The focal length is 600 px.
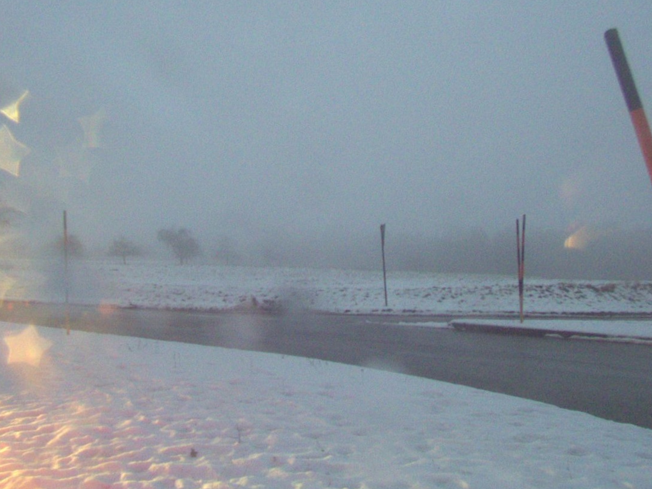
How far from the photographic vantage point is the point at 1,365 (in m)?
7.35

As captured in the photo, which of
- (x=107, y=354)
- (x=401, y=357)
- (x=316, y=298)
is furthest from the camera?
(x=316, y=298)

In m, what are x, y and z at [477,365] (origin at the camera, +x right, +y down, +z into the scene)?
(2.13, 1.68, 8.70)

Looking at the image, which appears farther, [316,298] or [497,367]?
[316,298]

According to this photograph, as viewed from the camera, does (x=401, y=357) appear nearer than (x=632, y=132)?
No

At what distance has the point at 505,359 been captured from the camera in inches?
362

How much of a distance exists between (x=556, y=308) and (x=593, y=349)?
14.3 meters

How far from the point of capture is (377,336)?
39.7 feet

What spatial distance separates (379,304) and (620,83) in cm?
2044

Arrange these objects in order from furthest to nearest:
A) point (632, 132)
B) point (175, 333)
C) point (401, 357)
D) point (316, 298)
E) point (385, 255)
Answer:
point (316, 298)
point (385, 255)
point (175, 333)
point (401, 357)
point (632, 132)

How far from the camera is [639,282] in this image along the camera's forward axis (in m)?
32.0

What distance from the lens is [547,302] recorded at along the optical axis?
81.0 ft

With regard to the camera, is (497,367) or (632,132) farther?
(497,367)

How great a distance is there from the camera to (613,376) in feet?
26.2

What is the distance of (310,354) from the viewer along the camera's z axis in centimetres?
964

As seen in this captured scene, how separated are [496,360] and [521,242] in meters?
5.11

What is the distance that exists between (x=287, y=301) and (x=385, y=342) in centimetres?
1227

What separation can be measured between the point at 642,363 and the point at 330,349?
462cm

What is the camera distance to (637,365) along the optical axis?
895 centimetres

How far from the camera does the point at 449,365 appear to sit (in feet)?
28.5

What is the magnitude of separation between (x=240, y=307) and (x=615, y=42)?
18.2 m

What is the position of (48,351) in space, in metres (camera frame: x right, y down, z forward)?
(-3.94, 1.48, 8.23)

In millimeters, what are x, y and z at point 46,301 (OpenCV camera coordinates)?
(-11228, 2240, 23298)
